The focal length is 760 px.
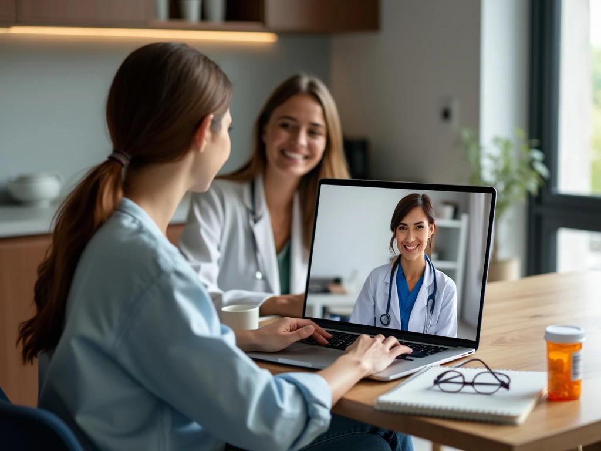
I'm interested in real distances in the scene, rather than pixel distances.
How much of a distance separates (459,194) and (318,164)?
970 millimetres

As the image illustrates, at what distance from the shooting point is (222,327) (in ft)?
3.69

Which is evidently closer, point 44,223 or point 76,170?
point 44,223

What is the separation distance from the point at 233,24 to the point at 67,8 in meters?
0.74

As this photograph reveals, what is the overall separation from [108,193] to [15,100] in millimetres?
2215

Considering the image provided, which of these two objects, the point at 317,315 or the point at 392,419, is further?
the point at 317,315

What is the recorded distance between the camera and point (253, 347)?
140 cm

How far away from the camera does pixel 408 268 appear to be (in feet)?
4.40

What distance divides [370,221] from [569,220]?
6.66ft

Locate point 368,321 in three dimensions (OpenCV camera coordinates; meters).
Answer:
(0.13, 0.18, 1.41)

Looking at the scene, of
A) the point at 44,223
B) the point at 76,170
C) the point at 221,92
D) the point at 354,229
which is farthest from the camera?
the point at 76,170

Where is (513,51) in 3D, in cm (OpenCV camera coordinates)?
(92, -75, 328)

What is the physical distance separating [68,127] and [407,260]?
7.66 feet

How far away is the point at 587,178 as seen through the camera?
3.17 meters

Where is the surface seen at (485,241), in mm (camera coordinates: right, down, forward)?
(322, 27, 1323)

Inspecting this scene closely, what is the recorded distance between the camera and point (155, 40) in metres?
3.43

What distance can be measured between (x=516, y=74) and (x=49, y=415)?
2.83m

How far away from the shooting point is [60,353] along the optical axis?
1.09 m

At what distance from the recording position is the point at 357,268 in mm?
1437

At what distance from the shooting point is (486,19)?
3193 mm

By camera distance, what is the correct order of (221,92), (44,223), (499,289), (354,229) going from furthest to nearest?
(44,223)
(499,289)
(354,229)
(221,92)

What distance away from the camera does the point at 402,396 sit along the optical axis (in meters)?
1.10

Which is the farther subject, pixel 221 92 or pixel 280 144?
pixel 280 144
